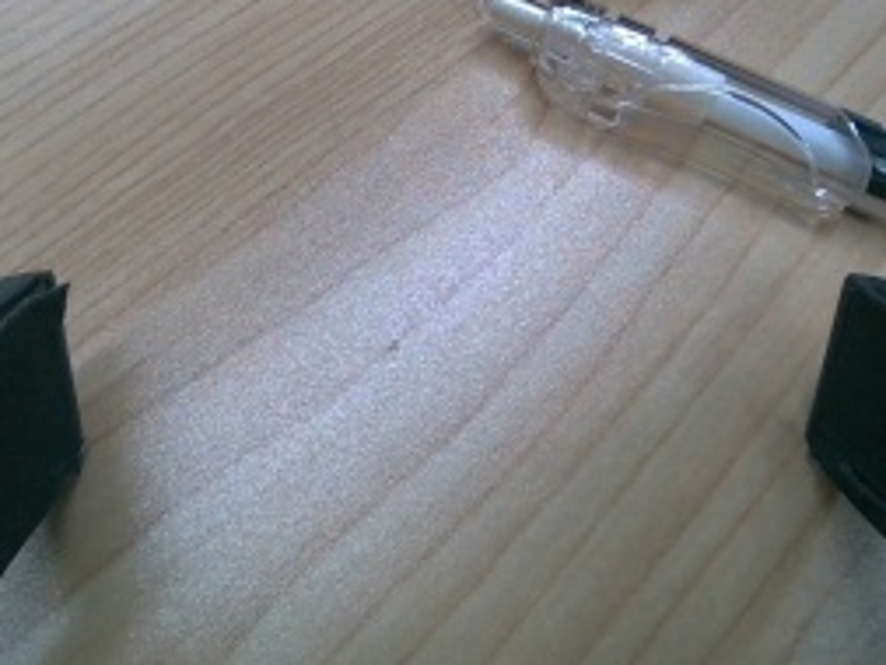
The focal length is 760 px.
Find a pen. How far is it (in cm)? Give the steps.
Location: (726, 124)
Opposite edges: (793, 204), (833, 107)
Size in the image = √((833 - 793)² + (204 - 107)²) = 105 px
Real size ≈ 1.4 cm
Distance = focal length × real size / size in the image = 760 × 1.4 / 105 = 10.1 cm
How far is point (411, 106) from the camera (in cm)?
11.6
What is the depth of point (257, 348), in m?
0.100
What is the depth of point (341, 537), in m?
0.091
